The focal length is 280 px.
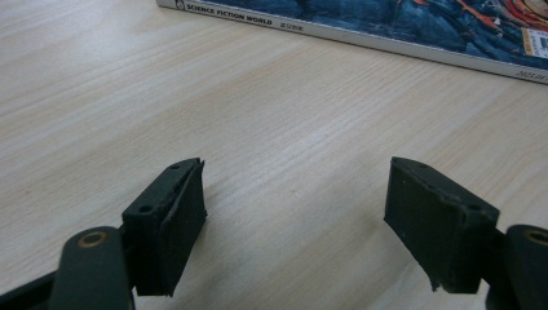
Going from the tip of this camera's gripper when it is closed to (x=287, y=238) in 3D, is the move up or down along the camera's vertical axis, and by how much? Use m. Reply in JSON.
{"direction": "down", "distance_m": 0.024}

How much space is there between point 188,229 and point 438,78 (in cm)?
14.4

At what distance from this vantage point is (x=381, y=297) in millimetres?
100

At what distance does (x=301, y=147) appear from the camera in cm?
12.3

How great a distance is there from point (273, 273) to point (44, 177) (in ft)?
0.315

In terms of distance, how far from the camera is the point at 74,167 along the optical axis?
0.365 feet

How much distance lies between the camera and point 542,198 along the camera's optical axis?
0.121 meters

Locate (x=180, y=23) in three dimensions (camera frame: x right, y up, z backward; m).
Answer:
(-0.050, 0.070, -0.149)

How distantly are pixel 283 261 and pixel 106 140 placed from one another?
0.289ft

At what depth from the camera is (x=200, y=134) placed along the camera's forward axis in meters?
0.122

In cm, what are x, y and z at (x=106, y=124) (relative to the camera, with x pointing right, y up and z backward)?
(-7.2, 1.3, -12.0)

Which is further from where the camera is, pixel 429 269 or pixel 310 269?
pixel 310 269

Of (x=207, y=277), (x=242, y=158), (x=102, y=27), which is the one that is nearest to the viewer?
(x=207, y=277)

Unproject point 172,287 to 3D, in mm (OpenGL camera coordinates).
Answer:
(-25, -32, -68)

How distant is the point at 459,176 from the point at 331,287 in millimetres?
75

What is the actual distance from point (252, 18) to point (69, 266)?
13.7 cm

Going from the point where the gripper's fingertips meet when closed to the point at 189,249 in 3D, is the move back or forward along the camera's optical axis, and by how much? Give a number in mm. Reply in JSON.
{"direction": "back", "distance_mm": 35}

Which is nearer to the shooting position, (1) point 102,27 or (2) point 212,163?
(2) point 212,163

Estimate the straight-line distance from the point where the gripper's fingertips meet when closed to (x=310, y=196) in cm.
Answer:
1.1

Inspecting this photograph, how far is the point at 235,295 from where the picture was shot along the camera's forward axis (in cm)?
9.7

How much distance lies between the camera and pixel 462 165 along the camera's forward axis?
0.409ft

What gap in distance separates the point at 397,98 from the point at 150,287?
0.130 meters

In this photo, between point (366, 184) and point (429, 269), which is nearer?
point (429, 269)

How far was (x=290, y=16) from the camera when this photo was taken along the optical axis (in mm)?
147

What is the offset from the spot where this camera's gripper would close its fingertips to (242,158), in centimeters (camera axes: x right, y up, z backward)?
(-2.3, 0.6, -0.5)

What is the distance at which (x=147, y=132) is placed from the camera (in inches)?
4.74

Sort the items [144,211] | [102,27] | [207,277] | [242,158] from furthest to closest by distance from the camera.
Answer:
[102,27], [242,158], [207,277], [144,211]
